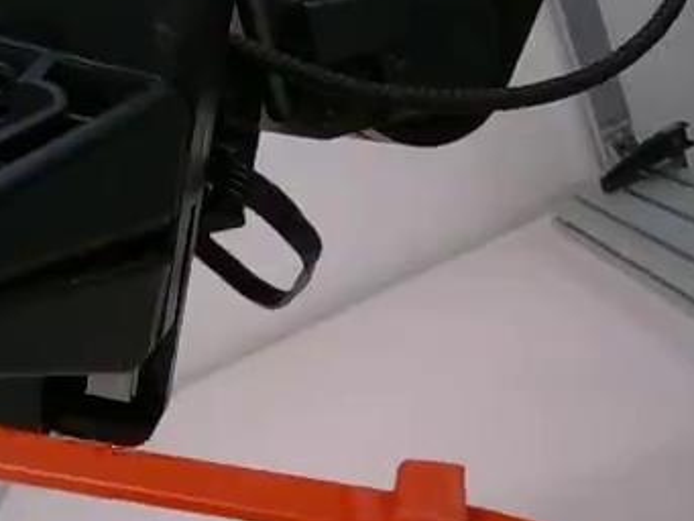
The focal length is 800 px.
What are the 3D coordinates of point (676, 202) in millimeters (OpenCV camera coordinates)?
(302, -54, 709)

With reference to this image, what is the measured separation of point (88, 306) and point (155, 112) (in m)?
0.028

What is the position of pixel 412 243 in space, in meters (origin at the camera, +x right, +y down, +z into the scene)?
(0.075, -0.019, 0.906)

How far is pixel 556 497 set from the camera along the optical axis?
48.0cm

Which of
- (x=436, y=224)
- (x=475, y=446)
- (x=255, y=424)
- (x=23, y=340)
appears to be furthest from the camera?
(x=436, y=224)

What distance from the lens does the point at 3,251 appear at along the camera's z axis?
96 mm

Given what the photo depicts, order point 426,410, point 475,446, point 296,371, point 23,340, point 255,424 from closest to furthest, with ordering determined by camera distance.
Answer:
point 23,340
point 475,446
point 426,410
point 255,424
point 296,371

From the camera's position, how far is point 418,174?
2.907 ft

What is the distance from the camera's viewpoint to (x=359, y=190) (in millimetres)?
886

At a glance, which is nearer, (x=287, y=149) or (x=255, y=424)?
(x=255, y=424)

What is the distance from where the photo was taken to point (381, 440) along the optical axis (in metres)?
0.635

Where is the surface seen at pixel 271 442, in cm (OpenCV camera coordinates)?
(-6.7, 16.4, 71.3)

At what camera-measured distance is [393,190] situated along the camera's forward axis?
88.9 cm

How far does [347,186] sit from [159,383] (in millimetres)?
733

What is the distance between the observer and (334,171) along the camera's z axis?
2.884 feet

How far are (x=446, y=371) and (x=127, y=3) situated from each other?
0.597 m

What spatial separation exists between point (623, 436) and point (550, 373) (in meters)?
0.114

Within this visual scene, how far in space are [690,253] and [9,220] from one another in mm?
614

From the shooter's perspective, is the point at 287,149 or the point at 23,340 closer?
the point at 23,340

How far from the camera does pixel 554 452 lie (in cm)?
52.2

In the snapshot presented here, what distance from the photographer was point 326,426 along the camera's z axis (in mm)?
696
